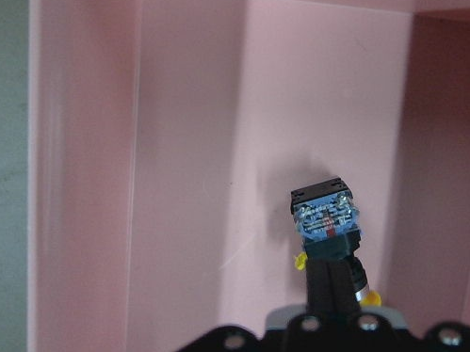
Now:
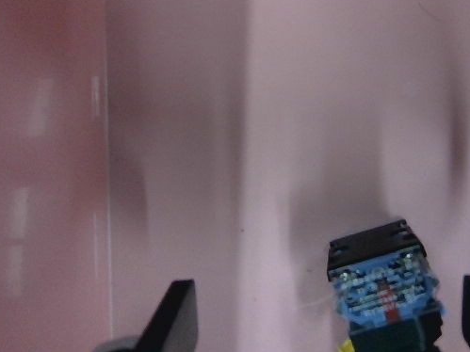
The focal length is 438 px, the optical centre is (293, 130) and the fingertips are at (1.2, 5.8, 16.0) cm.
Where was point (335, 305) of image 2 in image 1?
[296, 227]
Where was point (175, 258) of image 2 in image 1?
[180, 199]
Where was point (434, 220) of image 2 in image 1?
[358, 178]
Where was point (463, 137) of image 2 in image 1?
[378, 126]
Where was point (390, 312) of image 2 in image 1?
[329, 231]
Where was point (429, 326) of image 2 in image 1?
[352, 239]
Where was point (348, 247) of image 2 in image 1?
[304, 193]
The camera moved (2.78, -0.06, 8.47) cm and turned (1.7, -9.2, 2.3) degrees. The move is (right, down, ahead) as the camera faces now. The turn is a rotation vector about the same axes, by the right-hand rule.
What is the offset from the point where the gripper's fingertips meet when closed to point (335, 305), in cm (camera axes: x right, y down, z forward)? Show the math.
Match in image 1: (296, 227)
Lens distortion: small
Without the rotation = (296, 227) rotated by (-1.7, 9.2, -2.3) degrees = (372, 241)
Shift in y = 241 - 305 = -64 px
Pixels from centre = 241 - 130 = 111 px
Depth = (focal length * move down - pixels from centre * move ahead) / shift = (438 * (-0.06) - 111 * 8.47) / (-64) = (-26.28 - 940.17) / (-64) = -966.45 / (-64) = 15.1 cm
Right of the camera = (x - centre x) * depth / focal length = (335 - 293) * 15.1 / 438 = 1.4 cm
Down from the camera = (y - centre y) * depth / focal length = (305 - 130) * 15.1 / 438 = 6.0 cm
Offset = (right, down, depth) - fingertips = (1.4, 6.0, 15.1) - (1.2, 5.8, 16.0) = (0.2, 0.2, -0.9) cm
Between the fingers? yes
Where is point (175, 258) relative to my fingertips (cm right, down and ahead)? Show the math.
Match in image 1: (180, 199)
Lens distortion: small
Without the rotation = (180, 199) rotated by (-1.7, 9.2, -2.3) degrees = (255, 213)
Shift in x = 255 - 175 = 80 px
Pixels from centre = 255 - 293 = -38 px
Depth = (focal length * move right - pixels from centre * move ahead) / shift = (438 * 2.78 - (-38) * 8.47) / 80 = (1217.64 - (-321.86)) / 80 = 1539.5 / 80 = 19.2 cm
Right of the camera = (x - centre x) * depth / focal length = (175 - 293) * 19.2 / 438 = -5.2 cm
Down from the camera = (y - centre y) * depth / focal length = (258 - 130) * 19.2 / 438 = 5.6 cm
Offset = (right, down, depth) - fingertips = (-5.2, 5.6, 19.2) - (1.2, 5.8, 16.0) = (-6.4, -0.2, 3.2) cm
Between the fingers? no
